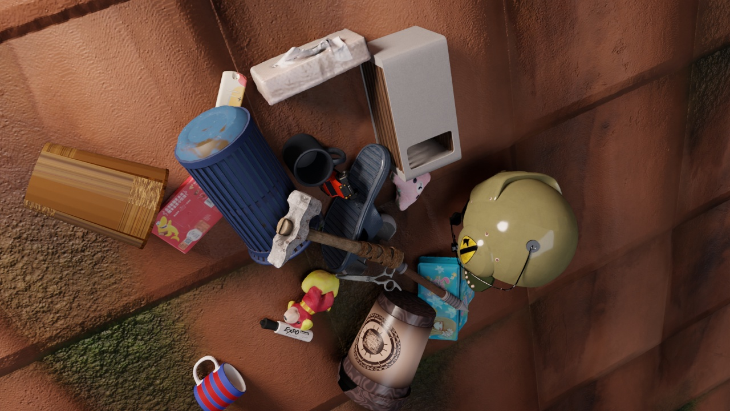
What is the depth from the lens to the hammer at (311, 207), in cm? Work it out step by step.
Opposite edges: (280, 219), (400, 267)
True size parallel to the image plane: about 22.5 cm
Size in the image = sqrt((400 - 280)^2 + (267 - 219)^2) = 129 px
Focal length: about 520 px
Depth = focal length * true size / size in the image = 520 * 22.5 / 129 = 90.7 cm
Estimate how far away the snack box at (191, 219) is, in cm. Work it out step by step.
Opposite edges: (199, 186), (153, 234)
True size parallel to the image plane: about 11.6 cm
Size in the image = sqrt((199 - 153)^2 + (234 - 186)^2) = 66 px
Depth = focal length * true size / size in the image = 520 * 11.6 / 66 = 91.4 cm
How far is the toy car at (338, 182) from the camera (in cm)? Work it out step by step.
Opposite edges: (321, 189), (356, 190)
True size parallel to the image plane: about 6.3 cm
Size in the image = sqrt((356 - 321)^2 + (190 - 189)^2) = 35 px
Depth = focal length * true size / size in the image = 520 * 6.3 / 35 = 93.6 cm
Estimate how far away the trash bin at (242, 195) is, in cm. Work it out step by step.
Opposite edges: (176, 141), (270, 264)
True size parallel to the image plane: about 25.1 cm
Size in the image = sqrt((270 - 176)^2 + (264 - 141)^2) = 155 px
Depth = focal length * true size / size in the image = 520 * 25.1 / 155 = 84.2 cm
